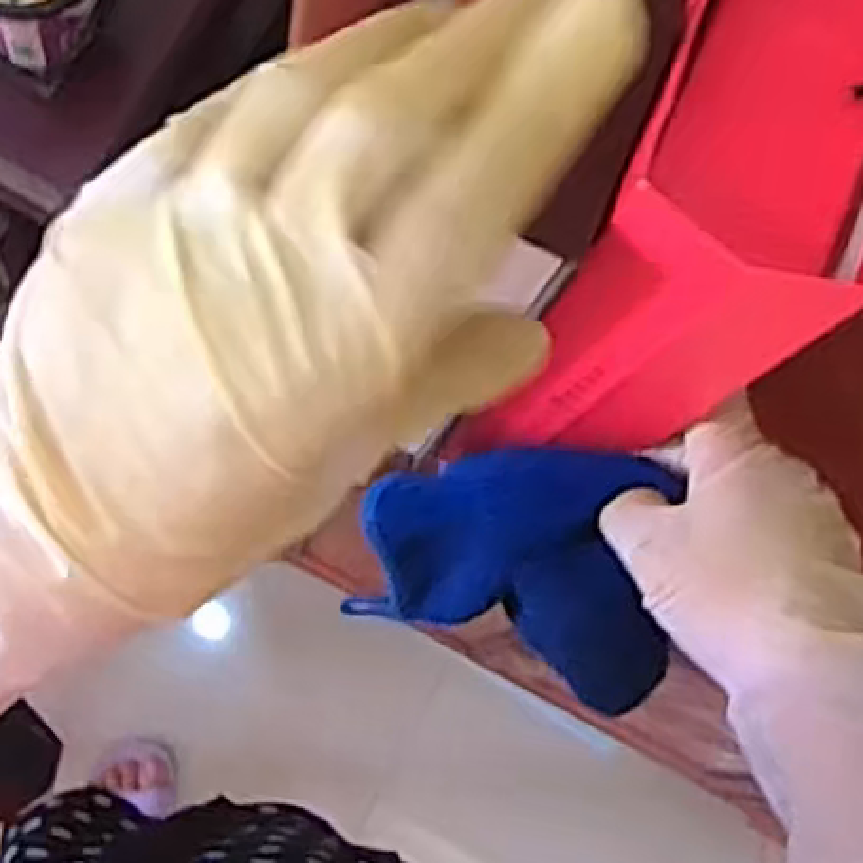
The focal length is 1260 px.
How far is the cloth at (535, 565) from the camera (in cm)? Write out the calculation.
Edge pixels: (343, 611), (648, 611)
True span ≈ 12.3 cm
Span in the image = 648 - 343 = 305 px
Distance from the camera = focal length · true span / span in the image = 1260 · 12.3 / 305 = 50.8 cm
